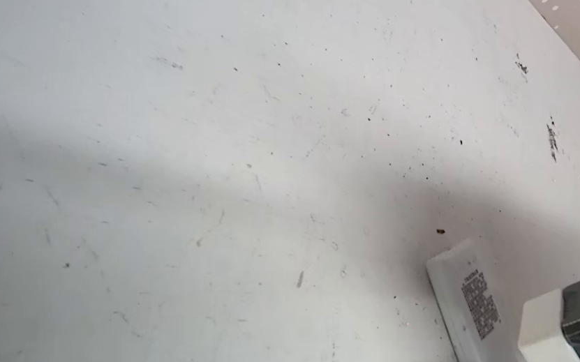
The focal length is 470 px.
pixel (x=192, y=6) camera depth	24.6 cm
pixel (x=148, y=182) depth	20.4 cm
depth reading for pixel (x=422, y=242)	29.8 cm
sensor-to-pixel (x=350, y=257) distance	25.5 cm
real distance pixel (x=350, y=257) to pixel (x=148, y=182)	10.6 cm
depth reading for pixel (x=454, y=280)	27.9 cm
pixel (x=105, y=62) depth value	21.1 cm
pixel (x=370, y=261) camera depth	26.4 cm
